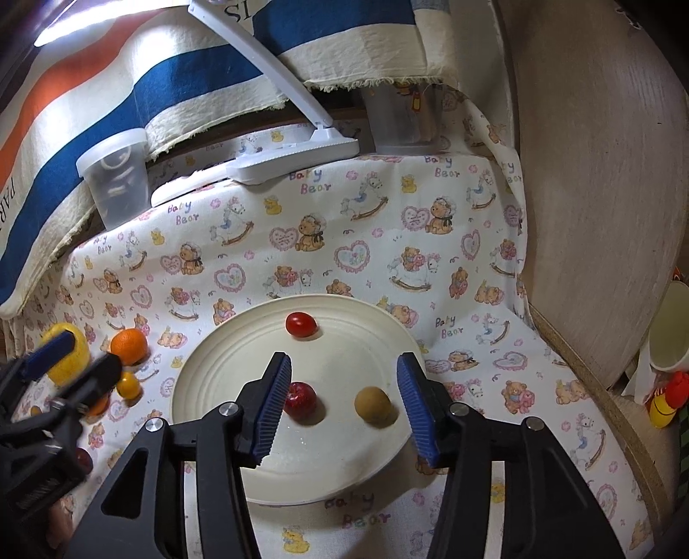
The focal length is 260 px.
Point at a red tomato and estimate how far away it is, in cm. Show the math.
Position in the image: (301, 324)
Edges: (285, 325), (317, 325)
Size in pixels = 317 - 285 = 32 px
Real size ~ 3.0 cm
Distance from the camera = focal length * real size / size in pixels = 260 * 3.0 / 32 = 24.4 cm
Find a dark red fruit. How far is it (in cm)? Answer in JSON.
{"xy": [301, 400], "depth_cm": 16.3}
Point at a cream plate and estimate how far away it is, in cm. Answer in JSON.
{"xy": [327, 477], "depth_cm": 12.6}
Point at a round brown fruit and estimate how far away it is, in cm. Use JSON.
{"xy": [372, 406], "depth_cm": 15.4}
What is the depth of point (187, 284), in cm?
26.1
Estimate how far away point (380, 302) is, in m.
0.27
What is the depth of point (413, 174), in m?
0.23
